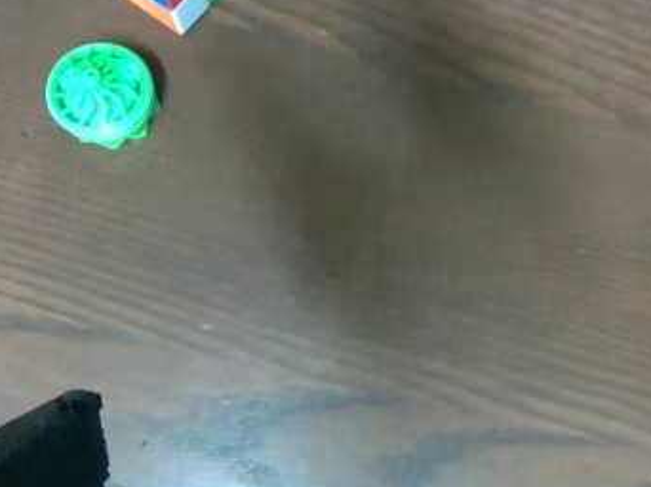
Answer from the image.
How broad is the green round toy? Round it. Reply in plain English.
It's about 5 cm across.

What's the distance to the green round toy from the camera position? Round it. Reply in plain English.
Approximately 31 cm.

